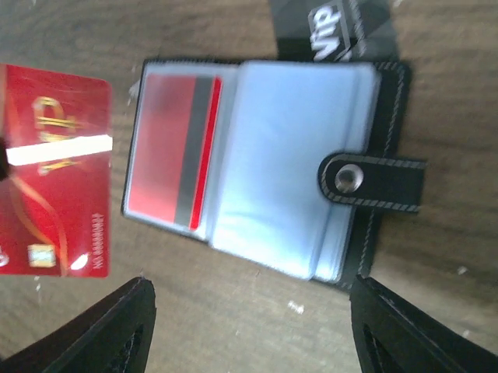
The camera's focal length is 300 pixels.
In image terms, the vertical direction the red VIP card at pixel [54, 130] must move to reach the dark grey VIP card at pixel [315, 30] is up.
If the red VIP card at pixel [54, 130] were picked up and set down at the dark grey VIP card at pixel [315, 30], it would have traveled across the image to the right.
